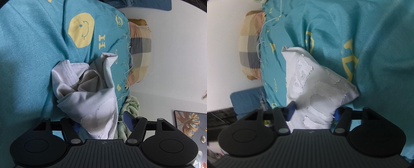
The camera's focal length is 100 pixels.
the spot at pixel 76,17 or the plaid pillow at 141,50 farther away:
plaid pillow at 141,50
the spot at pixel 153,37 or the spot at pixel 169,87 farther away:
spot at pixel 169,87
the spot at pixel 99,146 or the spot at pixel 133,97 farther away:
spot at pixel 133,97
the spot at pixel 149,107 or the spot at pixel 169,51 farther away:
spot at pixel 149,107
